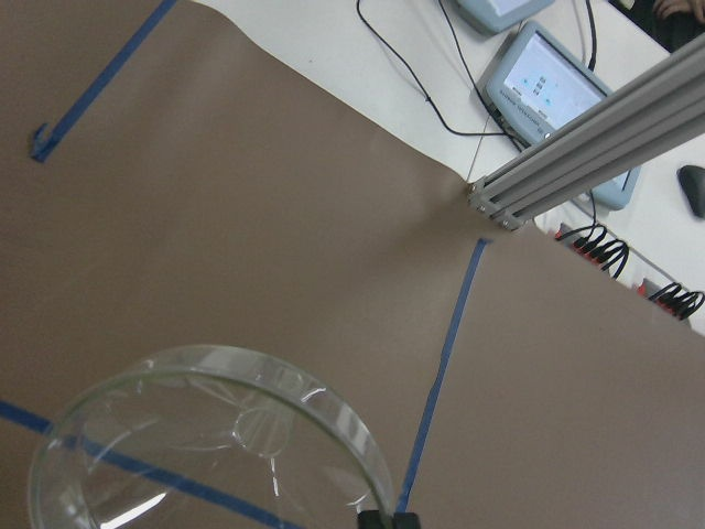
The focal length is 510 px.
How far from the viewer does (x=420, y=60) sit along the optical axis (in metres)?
0.755

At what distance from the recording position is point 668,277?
0.839 metres

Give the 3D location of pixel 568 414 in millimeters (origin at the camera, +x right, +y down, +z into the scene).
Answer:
(232, 159, 548)

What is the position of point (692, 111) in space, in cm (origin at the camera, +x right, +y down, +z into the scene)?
(24.7, -11.3, 37.0)

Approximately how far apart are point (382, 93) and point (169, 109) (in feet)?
1.105

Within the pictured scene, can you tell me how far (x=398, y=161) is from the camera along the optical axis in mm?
549

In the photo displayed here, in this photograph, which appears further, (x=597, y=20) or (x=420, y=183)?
(x=597, y=20)

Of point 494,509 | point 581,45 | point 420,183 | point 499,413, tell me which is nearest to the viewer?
point 494,509

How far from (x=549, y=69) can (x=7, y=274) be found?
79.6 centimetres

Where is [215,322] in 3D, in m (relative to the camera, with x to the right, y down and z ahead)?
(-0.114, 0.046, 0.425)

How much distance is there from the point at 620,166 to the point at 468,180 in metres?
0.299

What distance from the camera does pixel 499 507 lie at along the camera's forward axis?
1.587ft

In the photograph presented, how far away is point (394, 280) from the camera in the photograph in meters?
0.507

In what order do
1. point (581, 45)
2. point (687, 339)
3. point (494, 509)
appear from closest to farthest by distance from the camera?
point (494, 509) → point (687, 339) → point (581, 45)

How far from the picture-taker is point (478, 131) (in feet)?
2.496

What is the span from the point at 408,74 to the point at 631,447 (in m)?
0.560

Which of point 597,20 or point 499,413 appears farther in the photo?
point 597,20

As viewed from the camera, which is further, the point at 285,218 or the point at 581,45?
the point at 581,45

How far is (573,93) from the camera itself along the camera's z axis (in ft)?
2.733

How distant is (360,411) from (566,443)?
23.9 cm

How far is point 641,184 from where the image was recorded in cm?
88.3

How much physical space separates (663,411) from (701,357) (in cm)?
11.3

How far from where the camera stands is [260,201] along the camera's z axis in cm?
47.2
